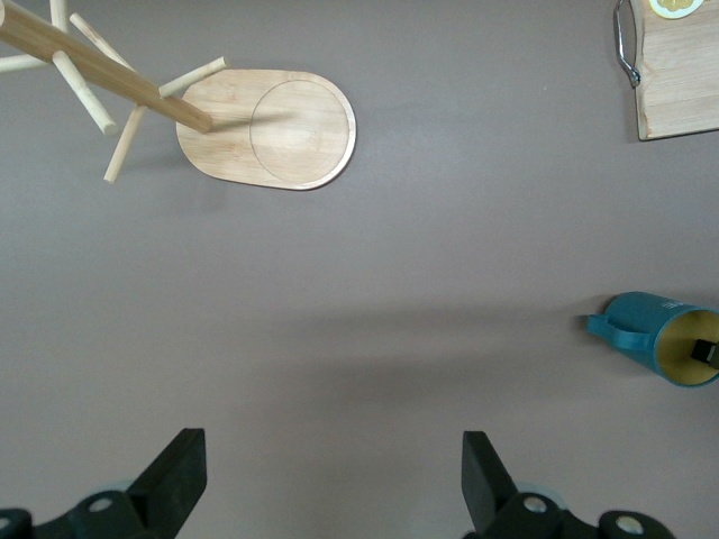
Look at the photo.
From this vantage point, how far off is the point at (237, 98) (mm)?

~515 mm

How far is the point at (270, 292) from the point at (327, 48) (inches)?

~11.9 in

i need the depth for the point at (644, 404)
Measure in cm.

~53.9 cm

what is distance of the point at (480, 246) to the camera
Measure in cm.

~52.8 cm

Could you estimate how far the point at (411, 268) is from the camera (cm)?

~53.7 cm

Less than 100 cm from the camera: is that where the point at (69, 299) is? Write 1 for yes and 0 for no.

1

